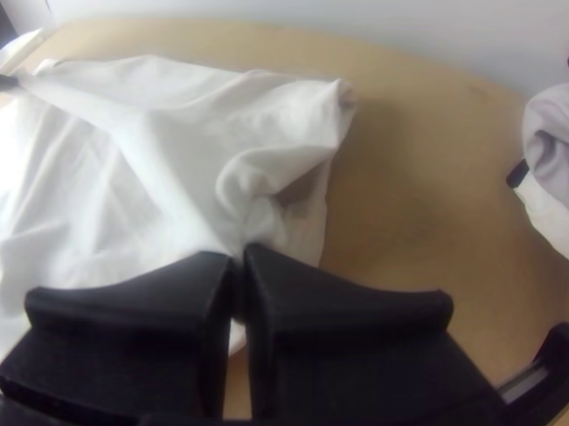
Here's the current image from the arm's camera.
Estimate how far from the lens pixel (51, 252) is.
I'd say 193 millimeters.
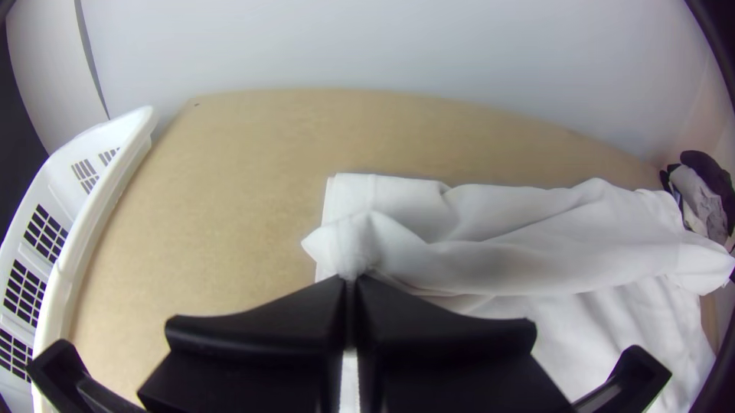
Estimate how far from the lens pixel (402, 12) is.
I'd say 304 millimeters.
